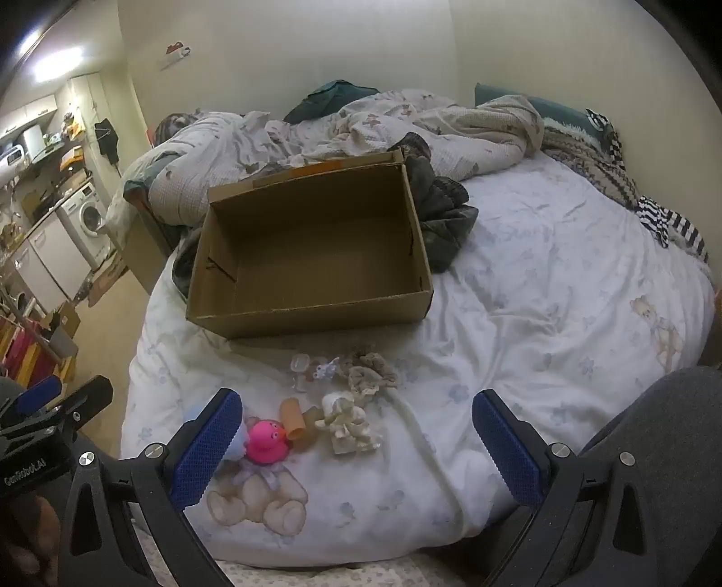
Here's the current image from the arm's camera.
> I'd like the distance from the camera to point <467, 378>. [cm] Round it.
28 centimeters.
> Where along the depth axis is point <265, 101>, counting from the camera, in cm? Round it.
128 centimeters.
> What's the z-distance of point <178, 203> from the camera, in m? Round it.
0.52 meters.
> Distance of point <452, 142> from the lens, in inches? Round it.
25 inches.
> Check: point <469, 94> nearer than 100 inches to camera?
Yes.
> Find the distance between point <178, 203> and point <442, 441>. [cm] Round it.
69 centimeters.
